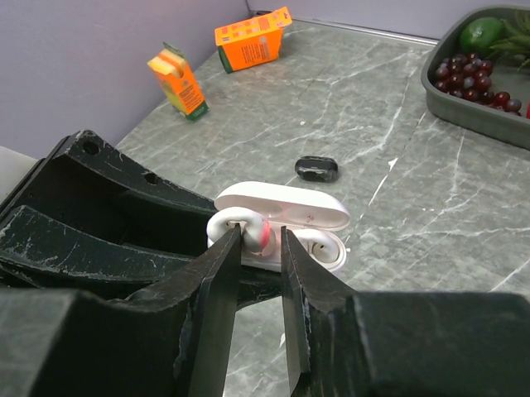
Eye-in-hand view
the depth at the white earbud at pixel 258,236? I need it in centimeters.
14.8
